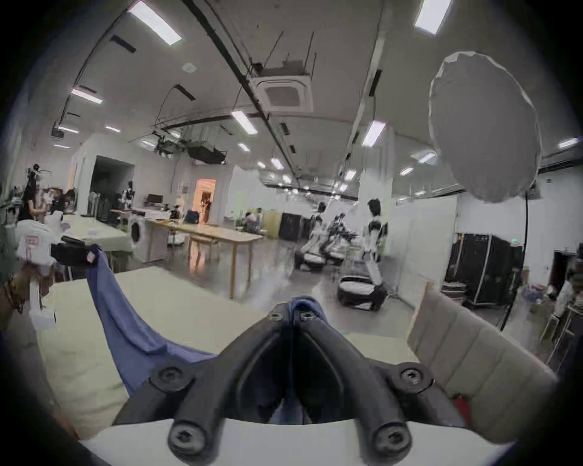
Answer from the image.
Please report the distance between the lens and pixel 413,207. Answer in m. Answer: 2.567 m
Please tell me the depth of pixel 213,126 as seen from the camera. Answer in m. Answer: 6.914 m
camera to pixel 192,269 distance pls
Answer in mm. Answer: 2551 mm
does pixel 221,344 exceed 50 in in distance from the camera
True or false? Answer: False
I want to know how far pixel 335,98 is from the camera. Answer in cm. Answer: 418.9 cm
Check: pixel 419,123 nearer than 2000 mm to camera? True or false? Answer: False
